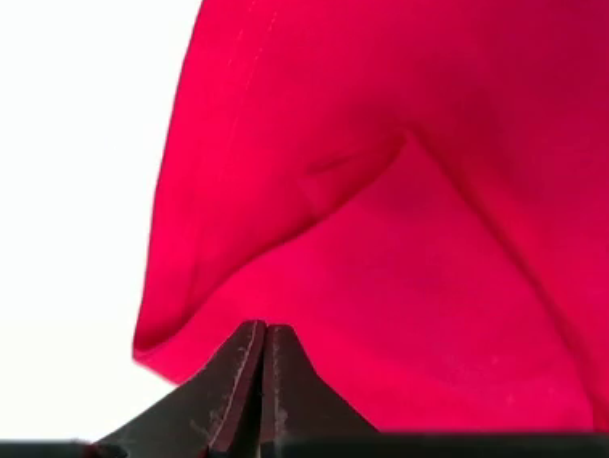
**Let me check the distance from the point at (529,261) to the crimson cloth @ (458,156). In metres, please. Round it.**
About 0.04 m.

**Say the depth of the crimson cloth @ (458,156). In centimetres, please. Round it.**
Roughly 19 cm.

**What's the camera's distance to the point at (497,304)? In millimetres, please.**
215 mm.

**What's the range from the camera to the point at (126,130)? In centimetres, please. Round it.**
It's roughly 21 cm from the lens.

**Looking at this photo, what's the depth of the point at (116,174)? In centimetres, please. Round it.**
The point at (116,174) sits about 22 cm away.

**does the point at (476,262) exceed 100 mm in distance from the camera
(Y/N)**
Y

